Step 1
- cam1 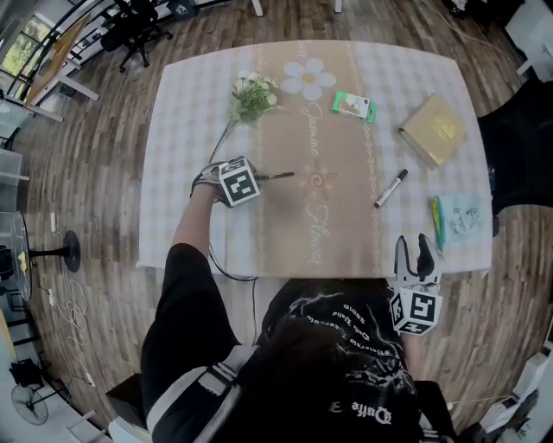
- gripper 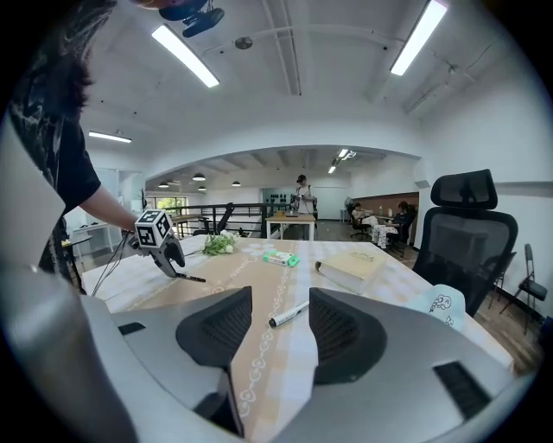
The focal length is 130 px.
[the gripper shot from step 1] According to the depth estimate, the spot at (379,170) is 12.4 feet from the camera.
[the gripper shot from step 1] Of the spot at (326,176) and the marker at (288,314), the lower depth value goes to the marker at (288,314).
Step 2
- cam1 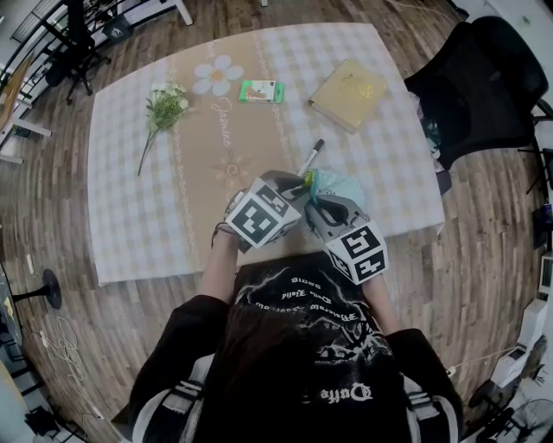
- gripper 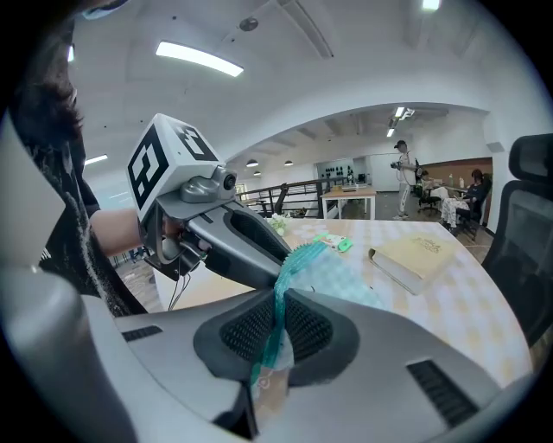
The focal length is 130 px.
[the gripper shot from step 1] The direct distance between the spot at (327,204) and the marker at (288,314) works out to 19.2 feet.
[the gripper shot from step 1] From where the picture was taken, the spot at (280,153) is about 15.6 feet away.
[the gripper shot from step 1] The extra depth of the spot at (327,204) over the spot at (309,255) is 16.4 feet.
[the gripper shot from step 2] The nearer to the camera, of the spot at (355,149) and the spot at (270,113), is the spot at (270,113).
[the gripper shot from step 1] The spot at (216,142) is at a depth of 9.0 feet.
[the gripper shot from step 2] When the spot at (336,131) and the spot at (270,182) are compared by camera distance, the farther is the spot at (270,182).
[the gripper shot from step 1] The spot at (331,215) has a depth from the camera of 18.4 feet.
